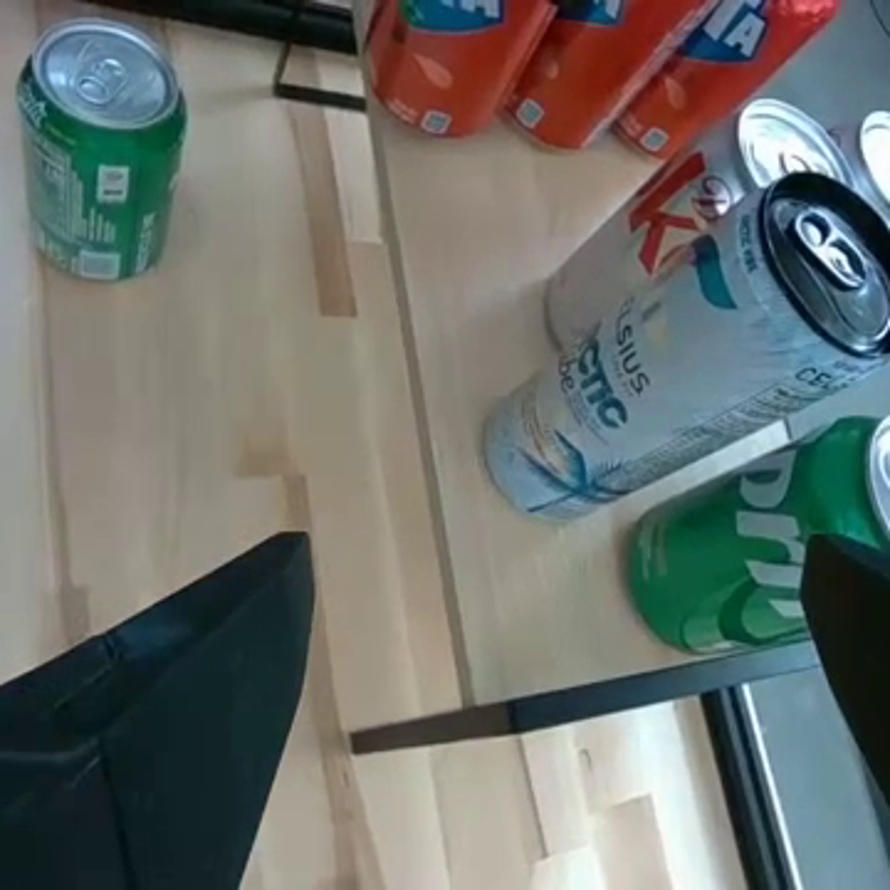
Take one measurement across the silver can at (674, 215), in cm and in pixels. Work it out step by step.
True size ≈ 12.4 cm
Opposite edges: (546, 291), (821, 129)
Apparent size = √((821 − 546)² + (291 − 129)²) = 319 px
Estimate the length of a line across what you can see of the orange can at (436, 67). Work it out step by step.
True size ≈ 6.1 cm
Opposite edges: (372, 67), (520, 67)
Apparent size = 520 − 372 = 148 px
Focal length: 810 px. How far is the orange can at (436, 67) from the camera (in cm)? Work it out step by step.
Distance = focal length × true size / apparent size = 810 × 6.1 / 148 = 33.4 cm
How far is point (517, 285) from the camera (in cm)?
35.7
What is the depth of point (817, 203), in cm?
20.9
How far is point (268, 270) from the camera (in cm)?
46.6
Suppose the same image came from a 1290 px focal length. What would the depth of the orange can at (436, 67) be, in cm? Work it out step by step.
Distance = focal length × true size / apparent size = 1290 × 6.1 / 148 = 53.2 cm
